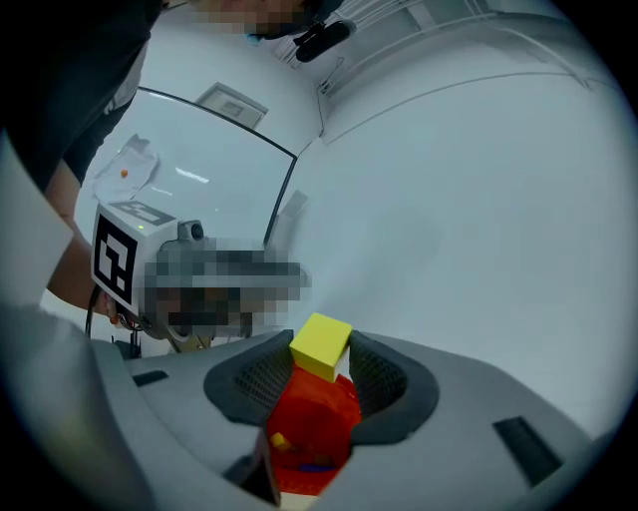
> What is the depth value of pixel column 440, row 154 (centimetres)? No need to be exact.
I'd estimate 38 cm.
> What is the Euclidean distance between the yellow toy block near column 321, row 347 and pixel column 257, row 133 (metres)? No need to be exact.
About 0.86 m, straight-line.
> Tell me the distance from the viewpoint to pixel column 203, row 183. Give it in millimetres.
Its depth is about 473 mm.
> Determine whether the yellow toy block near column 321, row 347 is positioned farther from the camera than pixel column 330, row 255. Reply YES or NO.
NO
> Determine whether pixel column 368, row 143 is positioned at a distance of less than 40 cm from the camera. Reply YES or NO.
NO
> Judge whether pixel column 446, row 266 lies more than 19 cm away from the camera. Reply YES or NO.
YES
